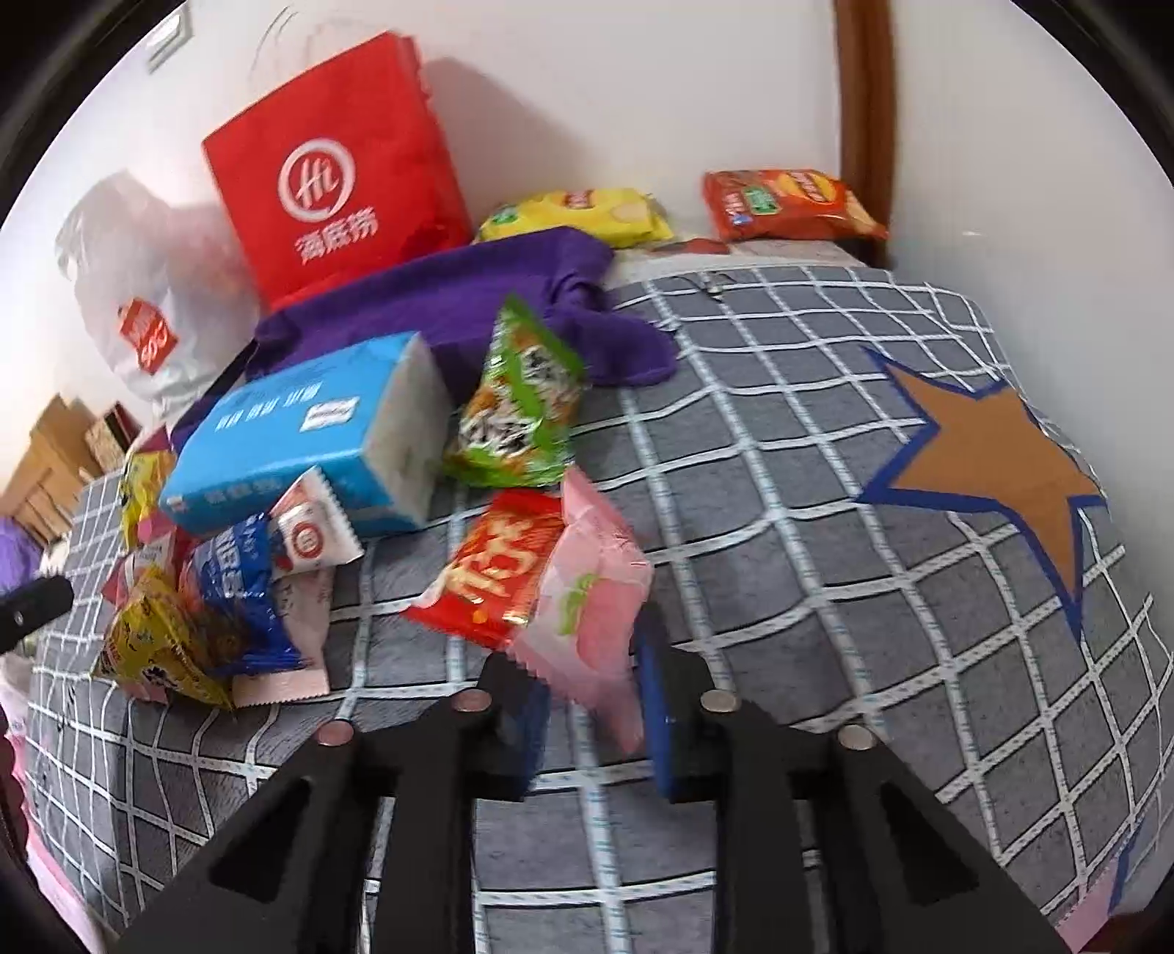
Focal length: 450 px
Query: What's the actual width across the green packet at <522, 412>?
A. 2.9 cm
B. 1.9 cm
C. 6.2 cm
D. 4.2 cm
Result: D.
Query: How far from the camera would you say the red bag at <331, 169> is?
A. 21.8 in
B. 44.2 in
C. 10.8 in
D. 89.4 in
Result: C.
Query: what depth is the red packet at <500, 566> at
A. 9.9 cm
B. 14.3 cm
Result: B.
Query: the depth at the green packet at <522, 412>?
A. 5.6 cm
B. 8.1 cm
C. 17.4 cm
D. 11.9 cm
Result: C.
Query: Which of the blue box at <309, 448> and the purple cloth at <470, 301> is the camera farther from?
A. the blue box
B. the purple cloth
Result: B.
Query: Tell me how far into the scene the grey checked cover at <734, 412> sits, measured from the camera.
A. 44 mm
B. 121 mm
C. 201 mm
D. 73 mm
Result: C.
